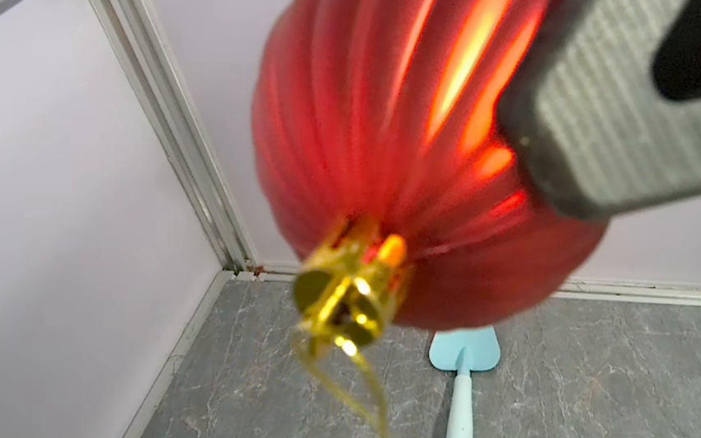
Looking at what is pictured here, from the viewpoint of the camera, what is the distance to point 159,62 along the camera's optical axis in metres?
0.626

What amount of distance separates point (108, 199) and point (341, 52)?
0.593m

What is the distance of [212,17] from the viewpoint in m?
0.588

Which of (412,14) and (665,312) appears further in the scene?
(665,312)

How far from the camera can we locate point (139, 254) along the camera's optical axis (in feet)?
2.129

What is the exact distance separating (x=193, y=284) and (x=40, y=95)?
0.926 feet

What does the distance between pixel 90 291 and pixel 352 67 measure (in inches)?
23.11

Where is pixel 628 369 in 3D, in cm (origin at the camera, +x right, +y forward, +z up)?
(27.7, 52.1, -14.0)

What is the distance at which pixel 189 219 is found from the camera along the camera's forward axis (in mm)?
725

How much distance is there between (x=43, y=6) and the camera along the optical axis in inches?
20.83

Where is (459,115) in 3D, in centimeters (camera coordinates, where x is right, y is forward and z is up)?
(1.2, 5.8, 1.0)

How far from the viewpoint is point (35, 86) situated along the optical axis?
527mm

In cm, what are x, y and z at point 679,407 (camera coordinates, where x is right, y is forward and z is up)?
(30.7, 48.2, -16.4)

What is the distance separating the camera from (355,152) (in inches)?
2.52

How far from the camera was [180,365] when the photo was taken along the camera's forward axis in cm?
66.6

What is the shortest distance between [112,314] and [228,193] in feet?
0.634

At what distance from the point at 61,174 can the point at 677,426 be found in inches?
23.86

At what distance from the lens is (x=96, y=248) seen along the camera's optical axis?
592 mm

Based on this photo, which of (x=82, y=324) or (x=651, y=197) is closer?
(x=651, y=197)

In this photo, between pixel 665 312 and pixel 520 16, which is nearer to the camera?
pixel 520 16

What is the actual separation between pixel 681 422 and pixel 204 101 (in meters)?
0.582
